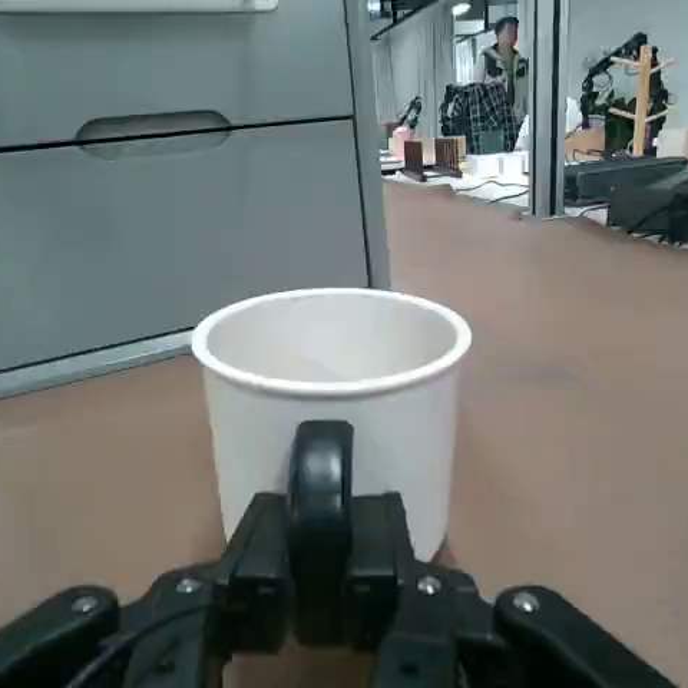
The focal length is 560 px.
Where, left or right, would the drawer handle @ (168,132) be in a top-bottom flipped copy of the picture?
left
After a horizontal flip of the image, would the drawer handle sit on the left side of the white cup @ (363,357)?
no
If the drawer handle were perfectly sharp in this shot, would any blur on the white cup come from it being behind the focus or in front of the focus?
in front of the focus
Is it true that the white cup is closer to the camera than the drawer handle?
yes
